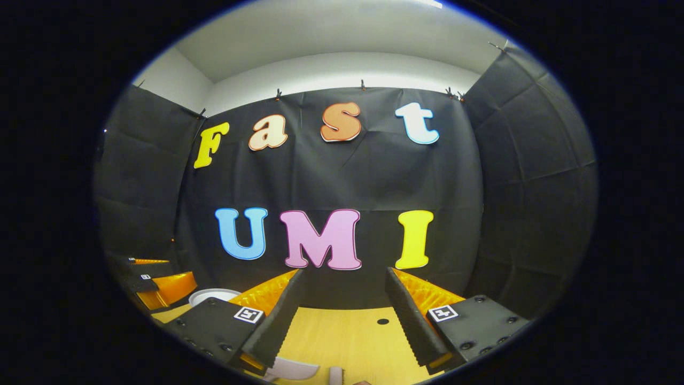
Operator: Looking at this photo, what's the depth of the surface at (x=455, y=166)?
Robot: Roughly 23.0 inches.
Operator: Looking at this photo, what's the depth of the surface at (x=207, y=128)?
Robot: Roughly 25.4 inches.
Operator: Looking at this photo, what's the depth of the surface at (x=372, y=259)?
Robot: Roughly 24.6 inches.
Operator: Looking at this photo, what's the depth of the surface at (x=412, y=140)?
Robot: Roughly 23.5 inches.
